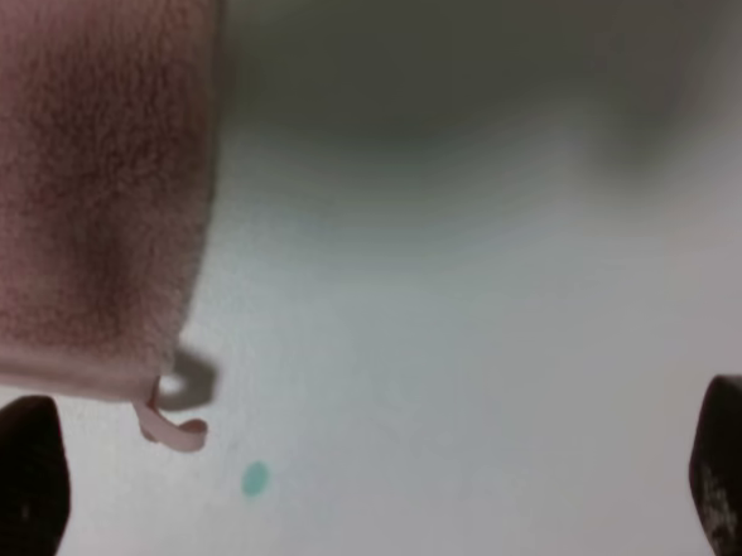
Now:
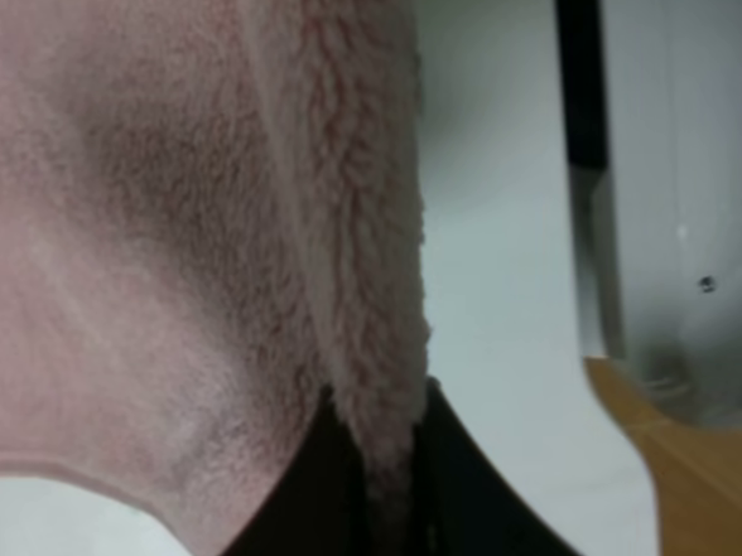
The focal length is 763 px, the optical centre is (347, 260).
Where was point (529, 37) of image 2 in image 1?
out of view
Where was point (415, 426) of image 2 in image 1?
on the gripper
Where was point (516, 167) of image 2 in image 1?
out of view
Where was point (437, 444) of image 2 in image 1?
on the gripper
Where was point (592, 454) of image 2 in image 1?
out of view
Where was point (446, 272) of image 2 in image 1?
[721, 263]
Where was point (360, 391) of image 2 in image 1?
moved
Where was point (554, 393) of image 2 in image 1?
out of view
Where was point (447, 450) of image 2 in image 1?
on the gripper
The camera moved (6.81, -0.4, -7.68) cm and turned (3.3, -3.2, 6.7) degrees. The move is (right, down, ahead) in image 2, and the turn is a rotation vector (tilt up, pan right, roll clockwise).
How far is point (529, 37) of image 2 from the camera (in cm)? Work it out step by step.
Same point in image 1: out of view, so can't triangulate
Depth by eye ~ 24.8 cm
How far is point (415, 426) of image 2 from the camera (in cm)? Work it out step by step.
Same point in image 1: it moves with the camera, so can't triangulate
Depth by eye ~ 10.6 cm
